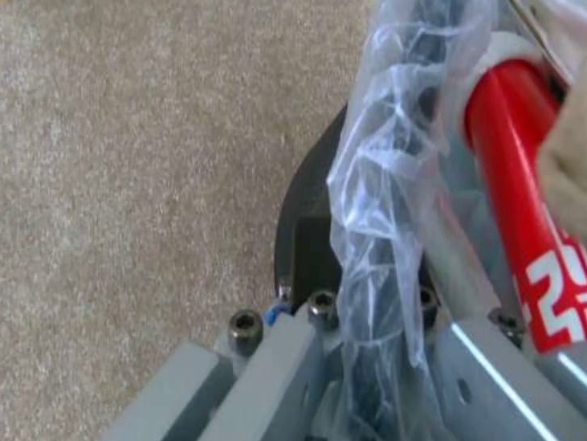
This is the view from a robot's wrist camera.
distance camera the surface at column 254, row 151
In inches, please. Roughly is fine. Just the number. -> 16
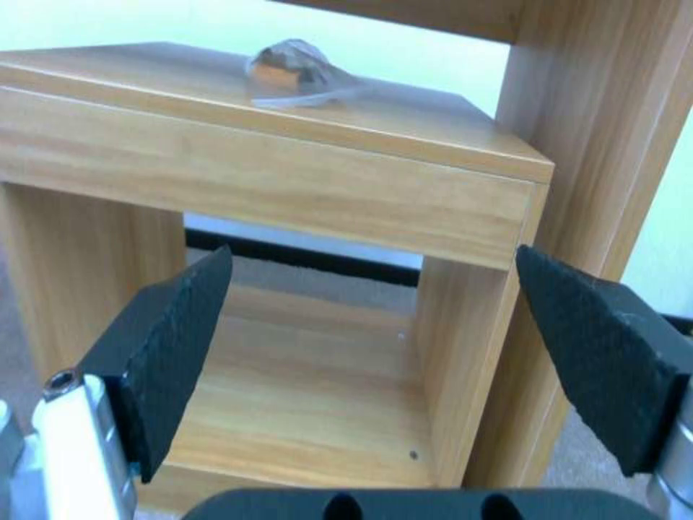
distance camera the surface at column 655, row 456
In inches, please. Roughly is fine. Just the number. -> 3
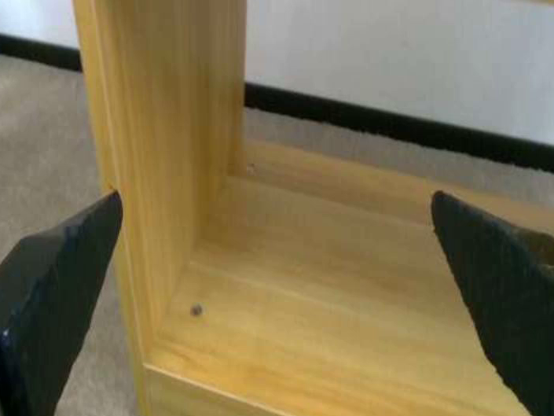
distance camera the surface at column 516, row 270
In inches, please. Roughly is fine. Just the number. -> 4
